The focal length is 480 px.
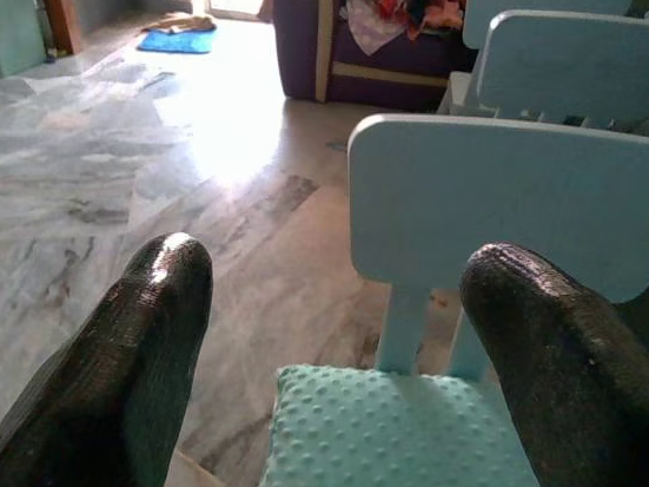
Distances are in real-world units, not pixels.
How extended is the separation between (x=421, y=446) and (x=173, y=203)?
3.501 ft

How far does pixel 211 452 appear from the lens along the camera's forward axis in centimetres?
85.4

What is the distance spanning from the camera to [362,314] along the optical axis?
1105mm

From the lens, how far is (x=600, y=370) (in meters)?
0.064

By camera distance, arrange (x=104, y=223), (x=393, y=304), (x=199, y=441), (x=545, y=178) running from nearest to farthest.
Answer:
1. (x=545, y=178)
2. (x=393, y=304)
3. (x=199, y=441)
4. (x=104, y=223)

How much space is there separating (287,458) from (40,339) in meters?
0.745

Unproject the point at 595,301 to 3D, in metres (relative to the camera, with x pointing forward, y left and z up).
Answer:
(0.074, -0.041, -0.009)

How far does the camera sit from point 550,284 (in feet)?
0.259

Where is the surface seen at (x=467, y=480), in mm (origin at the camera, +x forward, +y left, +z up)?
(474, -138, -230)

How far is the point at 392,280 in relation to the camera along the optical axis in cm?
54.2

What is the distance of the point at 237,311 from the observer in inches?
42.68

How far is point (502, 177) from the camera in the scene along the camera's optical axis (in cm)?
48.1

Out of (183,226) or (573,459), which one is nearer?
(573,459)

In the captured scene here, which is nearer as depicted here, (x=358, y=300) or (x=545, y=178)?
(x=545, y=178)

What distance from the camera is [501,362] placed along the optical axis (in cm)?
9.3

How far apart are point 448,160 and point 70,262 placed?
1.017 metres

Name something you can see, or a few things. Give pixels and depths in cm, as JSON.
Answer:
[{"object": "pillow", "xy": [388, 442], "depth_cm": 49.8}]

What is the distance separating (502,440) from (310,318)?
0.617 metres
